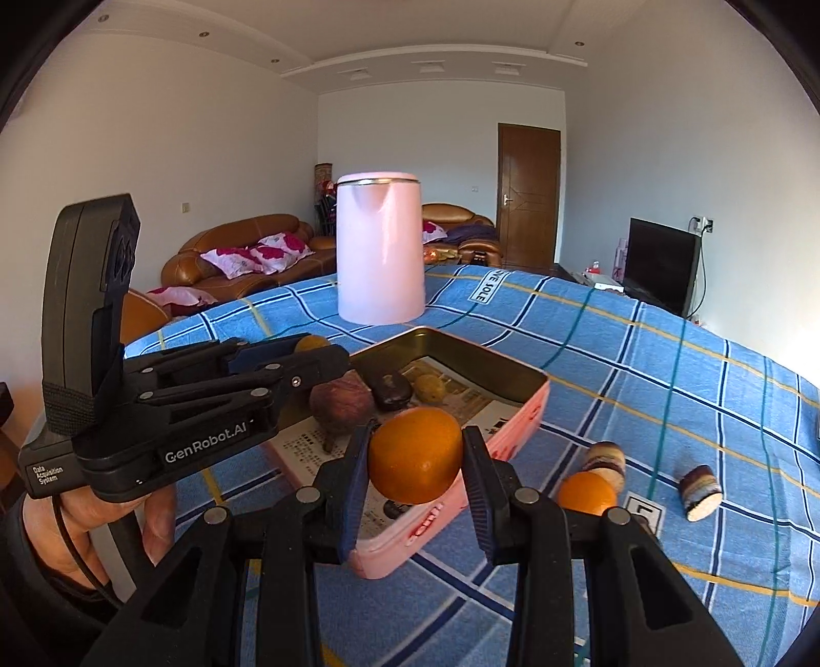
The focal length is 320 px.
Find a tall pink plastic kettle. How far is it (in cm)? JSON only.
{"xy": [380, 253], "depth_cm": 40.9}
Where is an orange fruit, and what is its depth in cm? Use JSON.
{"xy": [414, 454], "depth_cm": 10.0}
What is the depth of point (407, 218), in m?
0.403
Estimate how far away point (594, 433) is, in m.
0.236
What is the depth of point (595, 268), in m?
2.102
